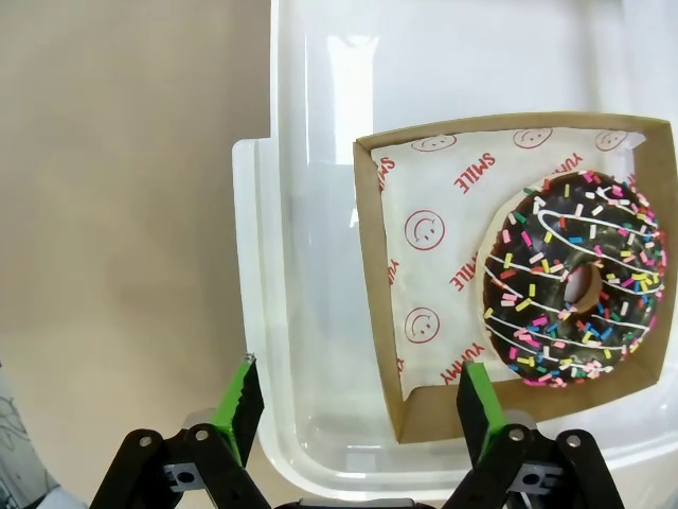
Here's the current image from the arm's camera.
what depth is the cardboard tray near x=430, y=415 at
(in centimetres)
16.7 centimetres
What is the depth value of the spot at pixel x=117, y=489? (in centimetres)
7.1 centimetres
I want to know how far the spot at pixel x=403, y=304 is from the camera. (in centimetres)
17.2 centimetres
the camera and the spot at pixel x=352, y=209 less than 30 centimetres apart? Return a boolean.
True
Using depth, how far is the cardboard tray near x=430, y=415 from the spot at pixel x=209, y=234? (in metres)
0.137 metres
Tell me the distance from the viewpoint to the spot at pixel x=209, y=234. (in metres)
0.183 metres
